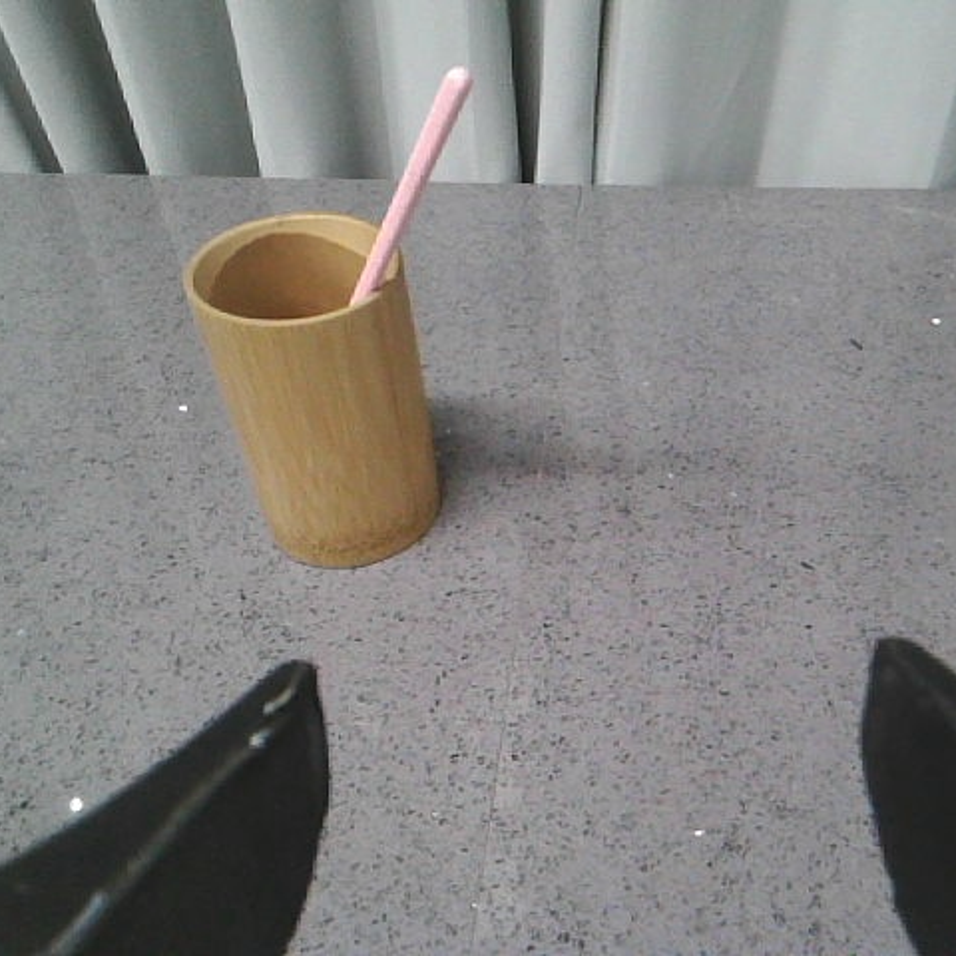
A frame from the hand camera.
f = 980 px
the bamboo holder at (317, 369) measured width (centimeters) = 7
